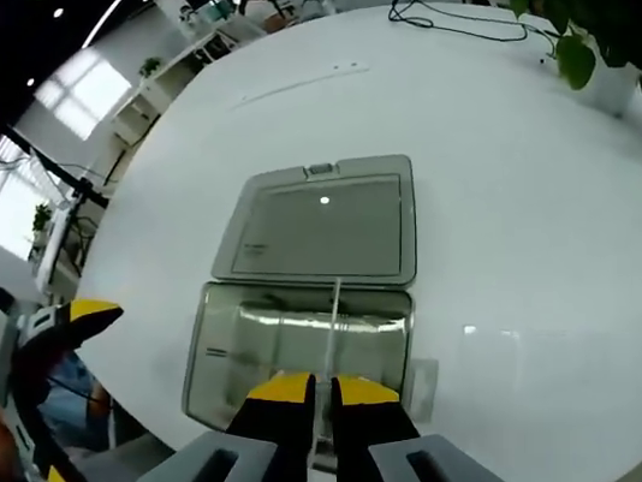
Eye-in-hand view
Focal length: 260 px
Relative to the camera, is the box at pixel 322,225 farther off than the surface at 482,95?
No
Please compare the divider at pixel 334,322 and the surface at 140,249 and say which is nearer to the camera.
The divider at pixel 334,322
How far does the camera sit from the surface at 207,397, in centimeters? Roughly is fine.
17 centimeters
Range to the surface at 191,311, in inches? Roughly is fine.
10 inches
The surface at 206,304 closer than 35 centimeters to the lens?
Yes
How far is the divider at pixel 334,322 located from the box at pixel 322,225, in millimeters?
78 millimeters
